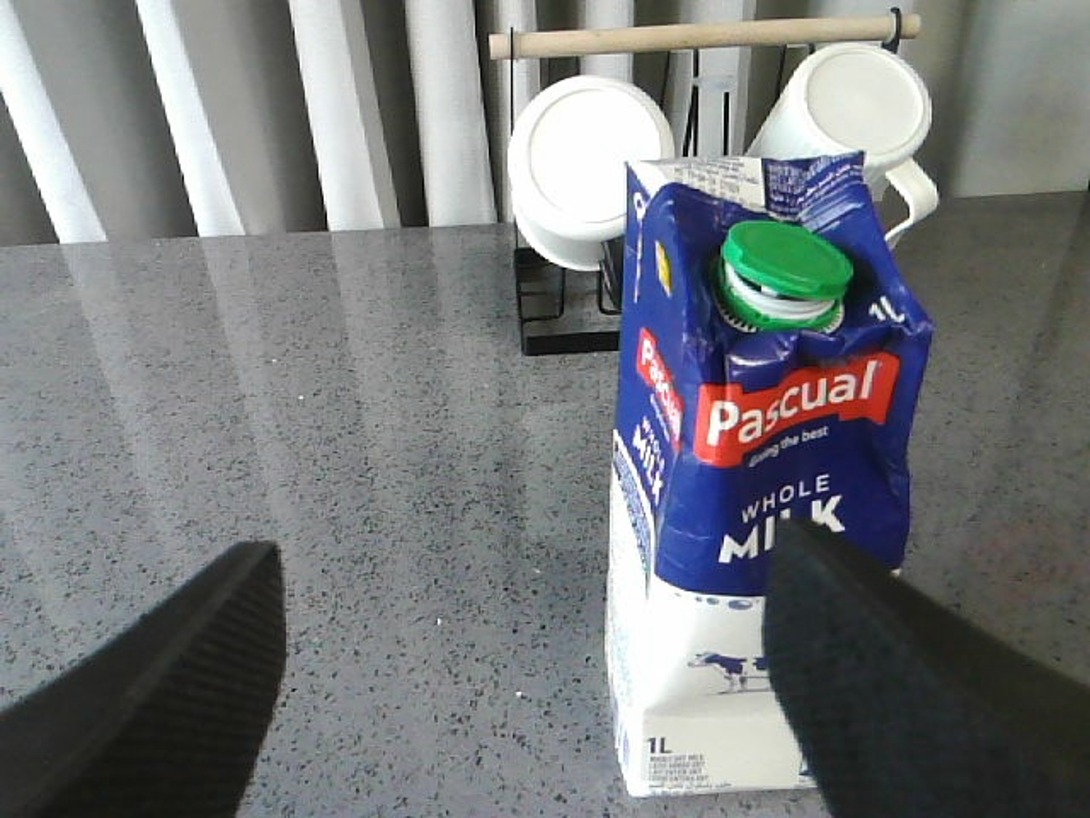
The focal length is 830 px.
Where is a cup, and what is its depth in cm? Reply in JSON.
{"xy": [854, 97], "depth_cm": 43.7}
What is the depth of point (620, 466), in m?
0.277
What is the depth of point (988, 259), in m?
0.617
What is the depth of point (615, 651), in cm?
29.6
